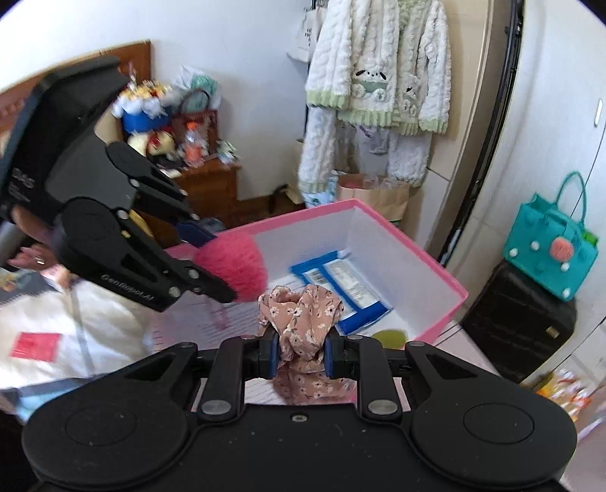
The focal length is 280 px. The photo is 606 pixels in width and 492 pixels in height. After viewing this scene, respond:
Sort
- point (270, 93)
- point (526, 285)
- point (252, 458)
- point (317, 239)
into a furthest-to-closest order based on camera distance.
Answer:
point (270, 93) → point (526, 285) → point (317, 239) → point (252, 458)

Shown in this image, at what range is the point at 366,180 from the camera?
113.8 cm

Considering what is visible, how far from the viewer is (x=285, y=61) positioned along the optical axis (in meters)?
1.131

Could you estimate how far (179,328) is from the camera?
311 millimetres

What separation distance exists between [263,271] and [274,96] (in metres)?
1.328

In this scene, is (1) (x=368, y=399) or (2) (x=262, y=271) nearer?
(1) (x=368, y=399)

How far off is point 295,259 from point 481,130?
106.7 cm

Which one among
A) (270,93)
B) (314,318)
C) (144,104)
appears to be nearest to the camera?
(314,318)

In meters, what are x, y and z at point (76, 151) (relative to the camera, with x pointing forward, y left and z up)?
(0.124, 0.136, 0.069)

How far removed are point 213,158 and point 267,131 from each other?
455mm

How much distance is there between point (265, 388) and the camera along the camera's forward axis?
0.282m

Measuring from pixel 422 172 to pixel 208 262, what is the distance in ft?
3.817

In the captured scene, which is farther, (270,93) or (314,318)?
(270,93)

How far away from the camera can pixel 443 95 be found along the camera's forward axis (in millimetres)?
791

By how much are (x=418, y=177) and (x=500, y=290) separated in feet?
2.082

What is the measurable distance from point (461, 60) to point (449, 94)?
0.186m

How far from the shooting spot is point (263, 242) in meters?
0.339

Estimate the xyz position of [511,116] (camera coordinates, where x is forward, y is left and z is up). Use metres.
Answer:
(0.635, -0.701, 0.485)

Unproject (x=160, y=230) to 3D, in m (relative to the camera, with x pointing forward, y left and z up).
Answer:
(1.040, 0.554, 0.133)

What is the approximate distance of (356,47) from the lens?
2.135 feet

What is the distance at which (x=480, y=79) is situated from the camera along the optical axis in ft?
2.396

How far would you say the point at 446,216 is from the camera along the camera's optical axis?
3.893 ft

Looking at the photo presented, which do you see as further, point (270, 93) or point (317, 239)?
point (270, 93)
